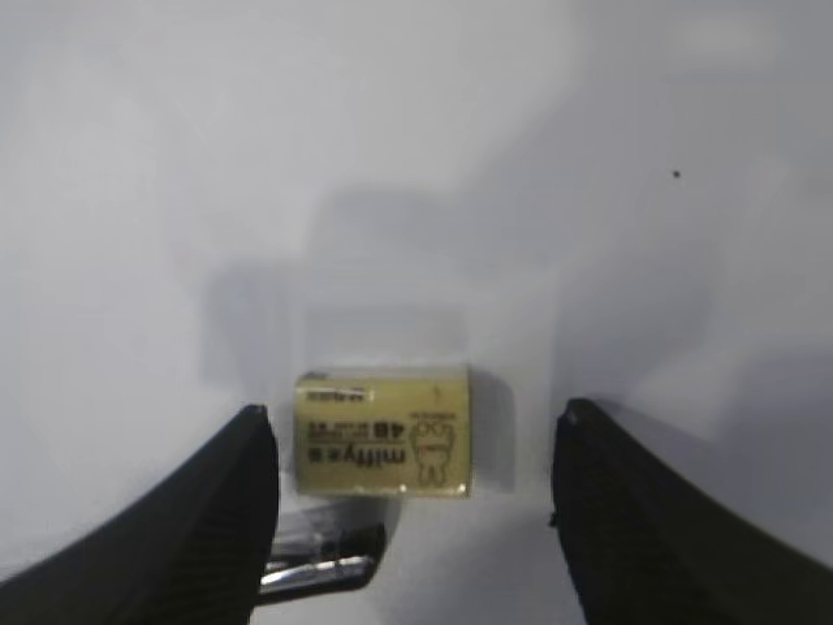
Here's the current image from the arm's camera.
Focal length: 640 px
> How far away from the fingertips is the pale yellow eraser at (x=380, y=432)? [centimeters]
Looks like 1.0 centimeters.
